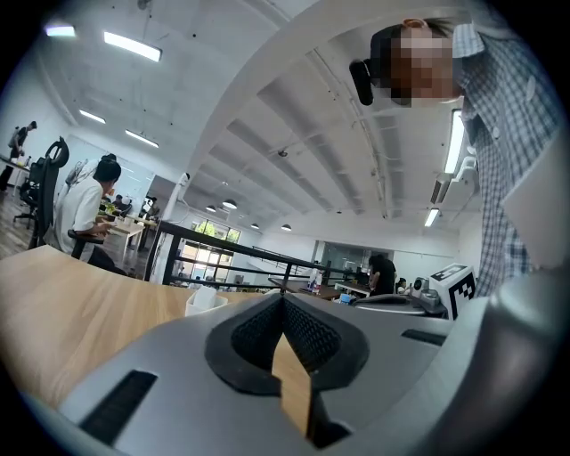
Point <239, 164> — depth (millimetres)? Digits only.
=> 4393
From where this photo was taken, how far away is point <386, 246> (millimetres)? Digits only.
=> 4389
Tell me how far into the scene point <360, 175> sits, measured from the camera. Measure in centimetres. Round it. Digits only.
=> 334
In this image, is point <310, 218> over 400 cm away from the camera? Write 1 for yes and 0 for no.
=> 1
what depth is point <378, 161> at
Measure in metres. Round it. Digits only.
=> 2.40
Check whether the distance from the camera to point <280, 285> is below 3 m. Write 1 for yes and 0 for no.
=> 1
